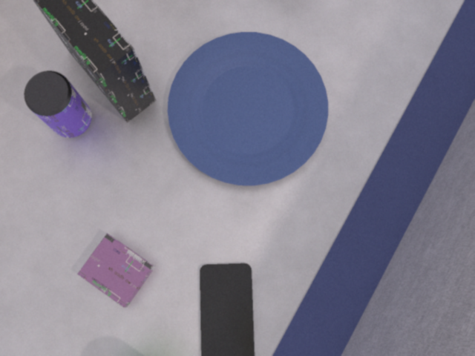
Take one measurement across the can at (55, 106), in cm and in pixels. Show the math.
Physical span ~ 6.1 cm
Endpoints: (42, 120), (74, 88)
Span in pixels = sqrt((74 - 42)**2 + (120 - 88)**2) = 45 px
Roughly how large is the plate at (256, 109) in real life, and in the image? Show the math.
Physical span ~ 24.6 cm
Endpoints: (168, 109), (327, 109)
Span in pixels = 327 - 168 = 159 px
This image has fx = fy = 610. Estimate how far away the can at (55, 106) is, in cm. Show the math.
Distance = focal length * physical span / span in pixels = 610 * 6.1 / 45 = 82.7 cm
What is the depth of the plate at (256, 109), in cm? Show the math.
Distance = focal length * physical span / span in pixels = 610 * 24.6 / 159 = 94.4 cm
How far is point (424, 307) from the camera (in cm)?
106.7
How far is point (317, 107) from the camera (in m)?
0.94
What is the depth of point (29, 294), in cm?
90.1
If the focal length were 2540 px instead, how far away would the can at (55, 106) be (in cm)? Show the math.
Distance = focal length * physical span / span in pixels = 2540 * 6.1 / 45 = 344.3 cm
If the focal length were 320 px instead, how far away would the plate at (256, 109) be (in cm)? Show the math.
Distance = focal length * physical span / span in pixels = 320 * 24.6 / 159 = 49.5 cm
